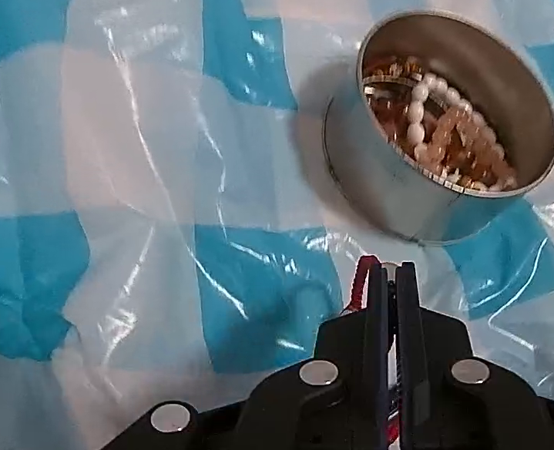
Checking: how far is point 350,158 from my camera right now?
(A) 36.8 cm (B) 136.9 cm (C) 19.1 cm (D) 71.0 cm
(C) 19.1 cm

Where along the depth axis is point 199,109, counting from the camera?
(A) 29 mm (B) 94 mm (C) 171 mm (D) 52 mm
(C) 171 mm

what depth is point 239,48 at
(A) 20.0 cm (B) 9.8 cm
(A) 20.0 cm

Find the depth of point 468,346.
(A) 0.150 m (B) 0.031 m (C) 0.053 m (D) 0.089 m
(D) 0.089 m

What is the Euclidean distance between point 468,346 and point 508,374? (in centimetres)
1.5 cm

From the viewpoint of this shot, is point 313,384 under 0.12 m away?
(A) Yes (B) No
(A) Yes

